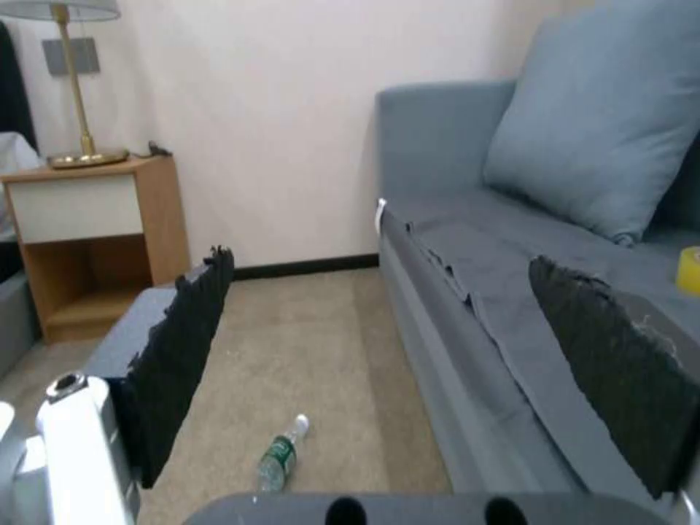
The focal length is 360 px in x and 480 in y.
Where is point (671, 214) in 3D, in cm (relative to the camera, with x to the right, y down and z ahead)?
(76.3, -8.6, 84.1)

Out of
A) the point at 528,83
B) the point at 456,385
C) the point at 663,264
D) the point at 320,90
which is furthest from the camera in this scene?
the point at 320,90

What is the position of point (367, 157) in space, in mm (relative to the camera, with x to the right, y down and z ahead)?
(67, -335, 1508)

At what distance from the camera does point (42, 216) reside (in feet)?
3.650

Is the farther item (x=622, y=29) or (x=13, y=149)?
(x=13, y=149)

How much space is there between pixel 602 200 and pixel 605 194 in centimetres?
1.1

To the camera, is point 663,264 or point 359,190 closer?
point 663,264

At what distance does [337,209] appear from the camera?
154.7 cm

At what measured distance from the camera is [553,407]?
380 millimetres

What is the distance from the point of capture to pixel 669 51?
29.24 inches

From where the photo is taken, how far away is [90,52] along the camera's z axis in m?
1.331

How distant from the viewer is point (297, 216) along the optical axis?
1537 mm

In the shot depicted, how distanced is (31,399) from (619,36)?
66.40 inches

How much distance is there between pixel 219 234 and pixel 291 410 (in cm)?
83.0

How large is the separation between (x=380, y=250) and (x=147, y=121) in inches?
39.40

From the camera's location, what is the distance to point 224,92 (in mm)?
1404

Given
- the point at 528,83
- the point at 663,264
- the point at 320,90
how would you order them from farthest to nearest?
the point at 320,90 > the point at 528,83 > the point at 663,264

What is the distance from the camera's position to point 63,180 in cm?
109.5

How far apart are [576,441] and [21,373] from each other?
143.3cm

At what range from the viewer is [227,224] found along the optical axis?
1.517 meters

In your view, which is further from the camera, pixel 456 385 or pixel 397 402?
pixel 397 402

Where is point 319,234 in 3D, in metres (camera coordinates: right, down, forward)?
(-0.142, -0.094, 1.563)

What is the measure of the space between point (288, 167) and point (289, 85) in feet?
0.796
